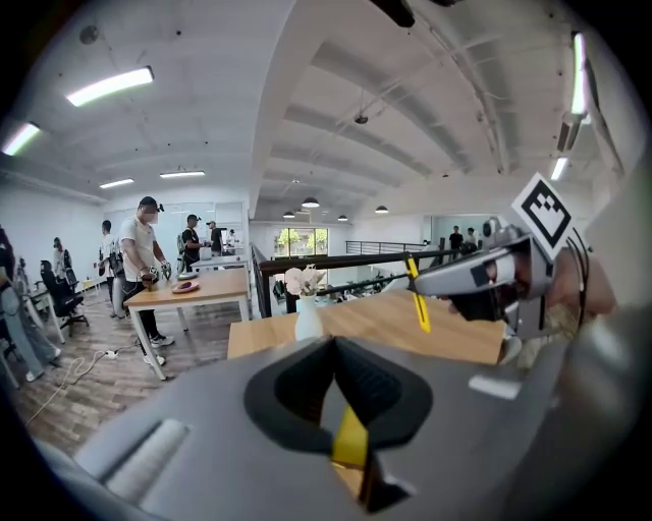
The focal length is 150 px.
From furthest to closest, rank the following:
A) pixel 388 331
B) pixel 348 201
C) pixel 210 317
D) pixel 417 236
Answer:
pixel 348 201, pixel 417 236, pixel 210 317, pixel 388 331

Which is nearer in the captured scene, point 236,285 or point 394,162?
point 236,285

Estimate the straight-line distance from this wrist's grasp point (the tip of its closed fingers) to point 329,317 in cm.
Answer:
69.2

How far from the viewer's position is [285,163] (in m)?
4.195

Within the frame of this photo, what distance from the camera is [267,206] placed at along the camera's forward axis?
5954mm

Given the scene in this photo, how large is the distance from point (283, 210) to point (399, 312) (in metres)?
6.378

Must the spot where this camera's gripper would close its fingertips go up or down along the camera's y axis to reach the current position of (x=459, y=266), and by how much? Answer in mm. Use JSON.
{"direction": "up", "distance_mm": 46}

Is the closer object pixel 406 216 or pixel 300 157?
pixel 300 157

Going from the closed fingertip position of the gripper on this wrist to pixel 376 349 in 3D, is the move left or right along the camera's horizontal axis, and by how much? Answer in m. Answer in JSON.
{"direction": "right", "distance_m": 0.021}

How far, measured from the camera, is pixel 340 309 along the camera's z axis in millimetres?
841

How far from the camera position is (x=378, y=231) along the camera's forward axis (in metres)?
6.721

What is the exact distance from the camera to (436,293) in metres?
0.148

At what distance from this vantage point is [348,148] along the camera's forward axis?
3.690m

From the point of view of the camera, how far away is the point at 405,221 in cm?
587.0

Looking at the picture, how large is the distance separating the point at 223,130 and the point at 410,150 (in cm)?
477.9

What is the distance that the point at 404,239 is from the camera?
5960 mm

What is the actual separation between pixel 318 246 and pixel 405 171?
176.42 inches

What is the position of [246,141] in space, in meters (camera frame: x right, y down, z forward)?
(-2.067, -2.910, 2.998)

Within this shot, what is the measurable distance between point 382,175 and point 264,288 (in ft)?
19.684

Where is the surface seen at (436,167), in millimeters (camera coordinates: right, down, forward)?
(3724, -3182, 4236)

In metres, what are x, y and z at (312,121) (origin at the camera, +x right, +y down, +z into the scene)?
(-0.354, -2.858, 2.557)

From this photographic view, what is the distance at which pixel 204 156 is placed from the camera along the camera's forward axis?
305.2cm

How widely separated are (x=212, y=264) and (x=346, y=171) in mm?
4564

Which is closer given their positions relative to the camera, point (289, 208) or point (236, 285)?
point (236, 285)

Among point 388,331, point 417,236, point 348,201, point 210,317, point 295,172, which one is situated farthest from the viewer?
point 348,201

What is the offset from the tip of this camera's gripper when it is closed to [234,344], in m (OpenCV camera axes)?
(-0.375, 0.282, 0.388)

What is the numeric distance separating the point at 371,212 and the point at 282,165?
4.319 m
